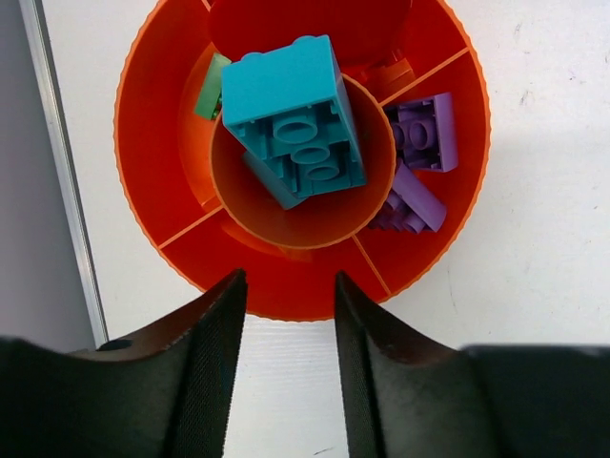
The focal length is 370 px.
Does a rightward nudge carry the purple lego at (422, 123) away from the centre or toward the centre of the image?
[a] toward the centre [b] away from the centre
[b] away from the centre
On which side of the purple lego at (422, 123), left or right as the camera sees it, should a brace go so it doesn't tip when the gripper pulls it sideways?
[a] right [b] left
[b] left
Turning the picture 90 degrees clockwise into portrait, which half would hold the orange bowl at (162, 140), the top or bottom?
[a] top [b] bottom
[a] top
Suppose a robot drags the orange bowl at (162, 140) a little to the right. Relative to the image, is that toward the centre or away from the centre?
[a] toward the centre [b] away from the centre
[a] toward the centre
